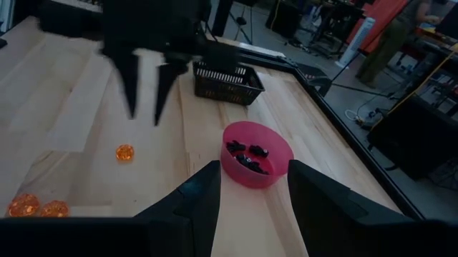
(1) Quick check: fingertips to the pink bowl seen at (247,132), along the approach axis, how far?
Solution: Looks like 11.3 inches.
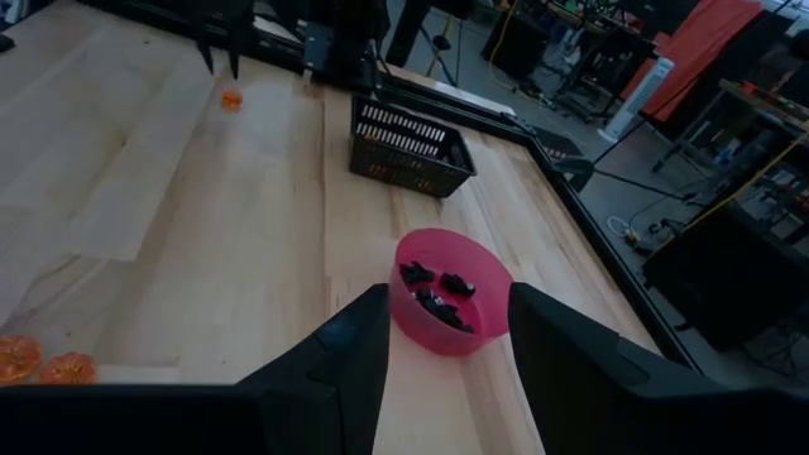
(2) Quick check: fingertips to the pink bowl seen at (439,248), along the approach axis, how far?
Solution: Looks like 10.6 inches.
